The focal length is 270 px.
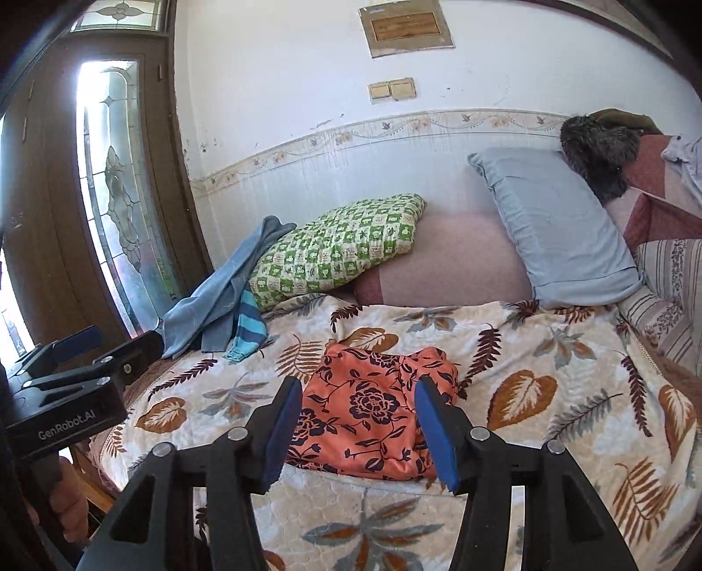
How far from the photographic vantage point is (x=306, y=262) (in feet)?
2.46

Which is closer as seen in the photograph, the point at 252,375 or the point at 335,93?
the point at 252,375

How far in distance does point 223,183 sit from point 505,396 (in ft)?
4.68

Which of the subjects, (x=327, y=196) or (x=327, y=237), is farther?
(x=327, y=196)

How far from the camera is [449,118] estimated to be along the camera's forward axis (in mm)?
754

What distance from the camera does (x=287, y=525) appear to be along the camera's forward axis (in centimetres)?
26.1

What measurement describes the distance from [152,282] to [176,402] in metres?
0.76

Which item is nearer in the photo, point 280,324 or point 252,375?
point 252,375

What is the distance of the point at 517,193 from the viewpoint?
0.60 meters

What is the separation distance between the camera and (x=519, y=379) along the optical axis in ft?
1.40

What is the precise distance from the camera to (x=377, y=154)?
900 mm

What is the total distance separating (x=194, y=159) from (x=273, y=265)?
36.87 inches

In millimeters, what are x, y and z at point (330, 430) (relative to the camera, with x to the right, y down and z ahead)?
(-35, 165, 342)

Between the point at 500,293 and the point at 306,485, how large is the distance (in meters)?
0.67

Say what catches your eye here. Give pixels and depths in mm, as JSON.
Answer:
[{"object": "grey pillow", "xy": [553, 224], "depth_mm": 536}, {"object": "orange floral garment", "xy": [373, 417], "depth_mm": 376}]

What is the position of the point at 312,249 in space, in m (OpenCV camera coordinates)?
(-0.125, -0.173, 0.756)

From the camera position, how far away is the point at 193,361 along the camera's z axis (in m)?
0.65

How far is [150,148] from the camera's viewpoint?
32.27 inches
